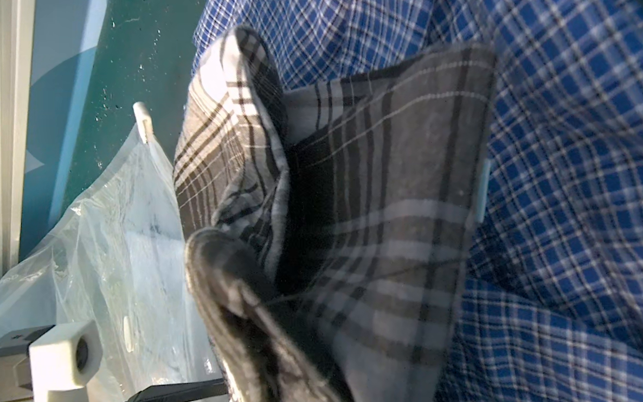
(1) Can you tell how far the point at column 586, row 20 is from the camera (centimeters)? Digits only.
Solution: 7.4
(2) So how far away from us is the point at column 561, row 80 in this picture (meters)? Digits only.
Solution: 0.080
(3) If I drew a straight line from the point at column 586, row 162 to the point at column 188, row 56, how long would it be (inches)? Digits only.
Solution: 10.9
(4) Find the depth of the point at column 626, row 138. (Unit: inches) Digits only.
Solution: 2.9
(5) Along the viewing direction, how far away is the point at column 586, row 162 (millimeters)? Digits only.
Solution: 85
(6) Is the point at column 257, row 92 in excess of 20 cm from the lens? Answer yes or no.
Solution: No.
